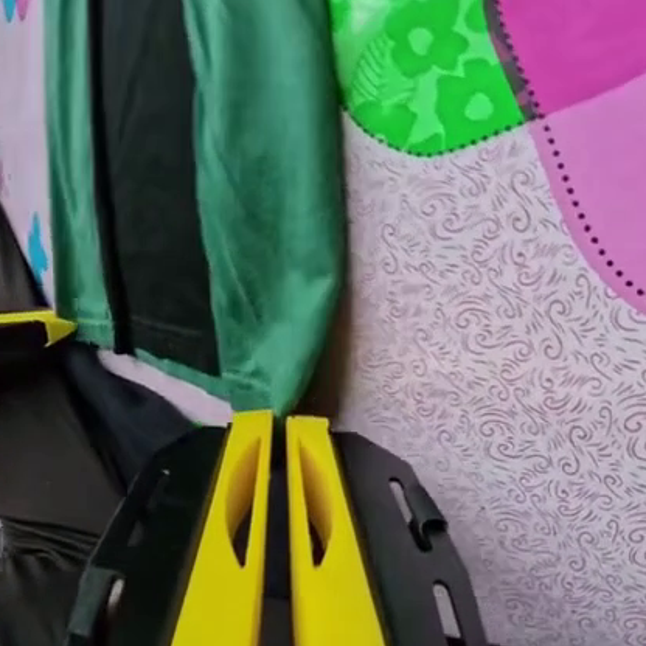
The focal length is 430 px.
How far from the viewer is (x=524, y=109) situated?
0.401 ft

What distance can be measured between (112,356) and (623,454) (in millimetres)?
395

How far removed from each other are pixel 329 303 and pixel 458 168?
0.240ft

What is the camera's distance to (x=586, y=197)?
117 millimetres

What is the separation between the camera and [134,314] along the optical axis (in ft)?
1.06

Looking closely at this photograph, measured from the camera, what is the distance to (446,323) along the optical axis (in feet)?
0.52

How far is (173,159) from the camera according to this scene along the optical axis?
240mm

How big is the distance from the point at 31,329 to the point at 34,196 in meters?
0.22

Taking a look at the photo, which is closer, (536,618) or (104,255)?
(536,618)

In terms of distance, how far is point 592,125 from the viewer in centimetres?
11.0

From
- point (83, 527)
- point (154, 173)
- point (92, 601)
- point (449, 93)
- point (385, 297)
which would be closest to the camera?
point (92, 601)

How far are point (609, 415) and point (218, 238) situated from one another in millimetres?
184

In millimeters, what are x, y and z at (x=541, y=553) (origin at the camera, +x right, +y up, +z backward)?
(88, -85, -143)

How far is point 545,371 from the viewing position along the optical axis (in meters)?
0.14

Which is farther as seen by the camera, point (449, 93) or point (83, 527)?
point (83, 527)

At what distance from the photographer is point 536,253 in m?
0.13

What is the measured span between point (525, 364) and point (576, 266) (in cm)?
3.7

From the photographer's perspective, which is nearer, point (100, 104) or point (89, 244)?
point (100, 104)

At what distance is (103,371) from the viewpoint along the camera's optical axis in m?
0.38

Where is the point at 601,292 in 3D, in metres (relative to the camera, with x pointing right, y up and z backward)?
(0.084, 0.012, -0.119)

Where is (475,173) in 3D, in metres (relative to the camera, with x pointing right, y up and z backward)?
(0.050, 0.050, -0.138)

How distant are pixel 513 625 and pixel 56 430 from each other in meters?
0.44

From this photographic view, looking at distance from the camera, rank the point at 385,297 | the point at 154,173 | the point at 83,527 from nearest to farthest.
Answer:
the point at 385,297 < the point at 154,173 < the point at 83,527
